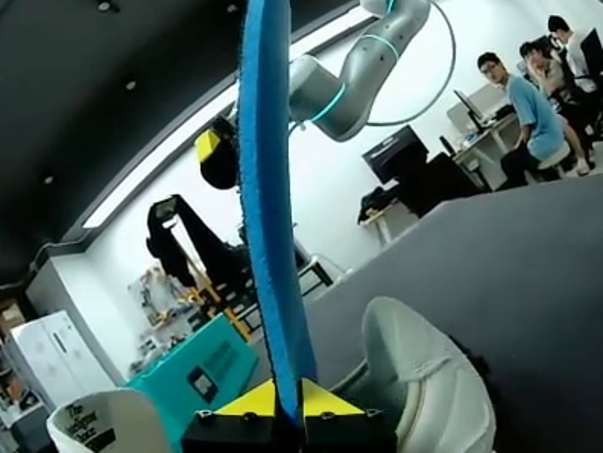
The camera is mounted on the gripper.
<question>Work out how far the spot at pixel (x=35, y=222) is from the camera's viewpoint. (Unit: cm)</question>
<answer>About 295.1 cm from the camera.</answer>
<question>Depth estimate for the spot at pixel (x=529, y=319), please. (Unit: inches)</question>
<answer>Looks like 8.1 in.</answer>
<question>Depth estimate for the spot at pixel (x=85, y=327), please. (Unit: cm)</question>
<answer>The depth is 272.6 cm.</answer>
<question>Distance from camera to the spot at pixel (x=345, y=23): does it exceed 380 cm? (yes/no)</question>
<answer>No.</answer>
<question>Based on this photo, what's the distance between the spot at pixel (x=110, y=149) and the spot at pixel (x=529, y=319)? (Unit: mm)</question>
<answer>Looks like 3713 mm.</answer>
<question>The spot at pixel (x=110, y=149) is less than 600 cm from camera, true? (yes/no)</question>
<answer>Yes.</answer>
